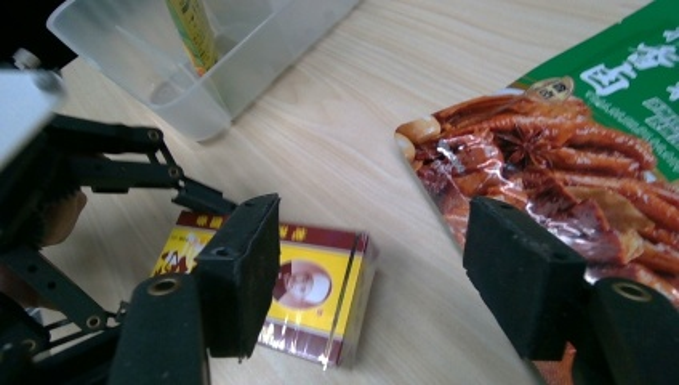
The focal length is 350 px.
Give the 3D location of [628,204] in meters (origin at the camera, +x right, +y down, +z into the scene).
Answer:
(0.131, 0.005, 0.157)

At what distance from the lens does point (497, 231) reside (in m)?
0.085

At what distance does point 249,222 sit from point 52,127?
146mm

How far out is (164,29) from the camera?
33.2cm

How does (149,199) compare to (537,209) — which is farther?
(149,199)

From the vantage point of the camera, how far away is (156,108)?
235 millimetres

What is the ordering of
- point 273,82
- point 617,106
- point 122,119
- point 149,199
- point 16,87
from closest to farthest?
1. point 16,87
2. point 617,106
3. point 149,199
4. point 273,82
5. point 122,119

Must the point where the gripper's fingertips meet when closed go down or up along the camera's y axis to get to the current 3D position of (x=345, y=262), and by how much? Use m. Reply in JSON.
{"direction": "down", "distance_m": 0.027}

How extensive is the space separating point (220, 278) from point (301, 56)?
27.3 cm

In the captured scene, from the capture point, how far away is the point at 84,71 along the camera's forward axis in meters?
0.420

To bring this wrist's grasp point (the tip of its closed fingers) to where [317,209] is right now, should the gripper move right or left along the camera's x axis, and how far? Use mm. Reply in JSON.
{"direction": "left", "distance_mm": 22}

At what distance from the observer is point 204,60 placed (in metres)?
0.248

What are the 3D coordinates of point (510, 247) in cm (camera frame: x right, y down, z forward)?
(3.9, 1.3, 8.0)

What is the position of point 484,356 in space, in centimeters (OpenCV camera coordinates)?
(6.4, 7.2, 15.2)

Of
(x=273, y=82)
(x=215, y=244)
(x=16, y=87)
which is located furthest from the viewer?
(x=273, y=82)

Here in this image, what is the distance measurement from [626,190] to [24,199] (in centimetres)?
27.2

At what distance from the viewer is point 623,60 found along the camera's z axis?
196 millimetres

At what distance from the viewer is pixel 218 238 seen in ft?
0.252

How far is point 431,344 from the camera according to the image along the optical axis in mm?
161

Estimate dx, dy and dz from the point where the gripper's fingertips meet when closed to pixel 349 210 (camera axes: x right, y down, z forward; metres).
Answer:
(-0.002, 0.004, 0.098)

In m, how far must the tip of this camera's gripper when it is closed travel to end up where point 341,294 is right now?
0.063

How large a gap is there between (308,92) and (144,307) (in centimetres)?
24.1

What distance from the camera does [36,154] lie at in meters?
0.159

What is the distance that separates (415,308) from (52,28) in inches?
13.07

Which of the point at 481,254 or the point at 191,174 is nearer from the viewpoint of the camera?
the point at 481,254

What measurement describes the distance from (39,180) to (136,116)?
20.1 cm

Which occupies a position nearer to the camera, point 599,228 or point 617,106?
point 599,228
